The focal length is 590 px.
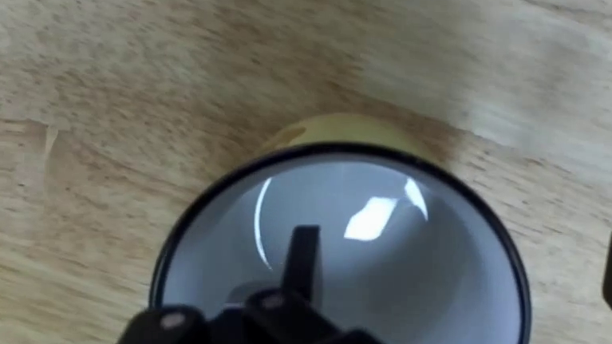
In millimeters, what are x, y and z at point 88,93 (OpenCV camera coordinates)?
(-80, -29, 226)

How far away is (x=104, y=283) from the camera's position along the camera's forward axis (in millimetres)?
246

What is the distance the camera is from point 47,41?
222mm

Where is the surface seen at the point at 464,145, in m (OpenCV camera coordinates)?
(0.061, -0.010, 0.220)

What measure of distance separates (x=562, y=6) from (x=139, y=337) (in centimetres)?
17.9

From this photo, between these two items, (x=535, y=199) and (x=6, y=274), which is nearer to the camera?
(x=535, y=199)

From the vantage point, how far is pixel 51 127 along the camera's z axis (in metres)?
0.231

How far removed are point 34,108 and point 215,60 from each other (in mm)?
71

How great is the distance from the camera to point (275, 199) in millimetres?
223

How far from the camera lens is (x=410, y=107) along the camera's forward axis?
0.715 ft

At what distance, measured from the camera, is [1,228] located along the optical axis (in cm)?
24.3

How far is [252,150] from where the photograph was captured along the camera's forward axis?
8.95 inches

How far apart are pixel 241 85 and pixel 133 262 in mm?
85

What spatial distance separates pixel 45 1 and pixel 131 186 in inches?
2.84

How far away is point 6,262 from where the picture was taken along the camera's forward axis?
0.247 metres

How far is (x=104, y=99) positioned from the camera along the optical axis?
0.226 metres

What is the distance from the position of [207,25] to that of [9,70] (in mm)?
75

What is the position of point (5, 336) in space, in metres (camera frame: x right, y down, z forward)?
(-0.124, 0.069, 0.255)

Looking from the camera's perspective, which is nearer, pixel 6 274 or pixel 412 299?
pixel 412 299

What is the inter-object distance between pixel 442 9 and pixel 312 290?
0.126m
